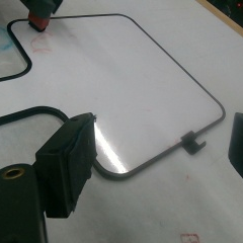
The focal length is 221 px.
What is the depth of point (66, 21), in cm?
25.6
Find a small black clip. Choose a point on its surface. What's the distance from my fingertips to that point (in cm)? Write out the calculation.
Where the fingertips would meet: pixel (162, 134), depth ≈ 11.2 cm
Small black clip: pixel (193, 143), depth ≈ 20.3 cm
Ahead = object depth - fingertip depth = 20.3 - 11.2 = 9.1 cm
Right of the fingertips ≈ 3.6 cm
Down from the fingertips ≈ 1.4 cm
Total distance = √(ahead² + right² + down²) = √(9.1² + 3.6² + 1.4²) = 9.9 cm
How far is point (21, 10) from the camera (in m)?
0.248
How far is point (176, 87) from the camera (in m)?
0.245
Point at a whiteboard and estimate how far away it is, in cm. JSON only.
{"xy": [108, 76], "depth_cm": 22.1}
